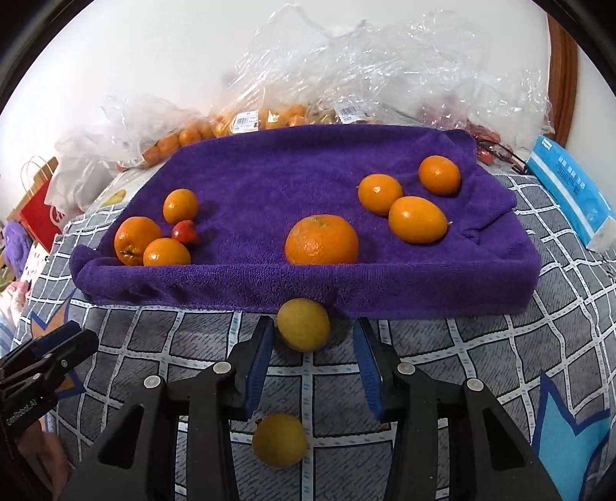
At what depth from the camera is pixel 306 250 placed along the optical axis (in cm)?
12.4

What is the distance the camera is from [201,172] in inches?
9.65

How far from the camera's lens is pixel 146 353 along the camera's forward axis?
0.116 meters

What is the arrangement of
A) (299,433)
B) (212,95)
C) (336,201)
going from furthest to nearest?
(212,95)
(336,201)
(299,433)

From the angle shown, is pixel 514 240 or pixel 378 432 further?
pixel 514 240

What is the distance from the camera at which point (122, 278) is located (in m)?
0.117

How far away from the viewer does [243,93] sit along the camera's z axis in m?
0.318

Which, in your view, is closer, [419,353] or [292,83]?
[419,353]

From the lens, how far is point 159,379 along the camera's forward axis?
6.1 cm

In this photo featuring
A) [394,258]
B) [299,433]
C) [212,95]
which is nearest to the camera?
[299,433]

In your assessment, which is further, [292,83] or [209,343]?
[292,83]

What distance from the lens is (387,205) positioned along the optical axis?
0.526ft

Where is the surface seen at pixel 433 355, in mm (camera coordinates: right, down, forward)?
(67, 55, 105)

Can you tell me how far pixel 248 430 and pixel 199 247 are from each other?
133 millimetres

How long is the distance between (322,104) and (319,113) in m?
0.017

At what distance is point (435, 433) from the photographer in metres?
0.042

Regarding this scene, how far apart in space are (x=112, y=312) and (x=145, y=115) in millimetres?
303

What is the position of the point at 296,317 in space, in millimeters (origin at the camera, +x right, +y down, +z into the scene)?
(-5, 31, 107)

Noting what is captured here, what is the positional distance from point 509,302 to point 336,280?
0.111m

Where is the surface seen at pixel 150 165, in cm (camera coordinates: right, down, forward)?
(-28.1, -15.4, 33.7)

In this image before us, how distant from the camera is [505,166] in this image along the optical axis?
22.8 cm

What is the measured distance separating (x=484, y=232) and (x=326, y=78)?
0.306m

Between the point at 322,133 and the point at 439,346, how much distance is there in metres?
0.238
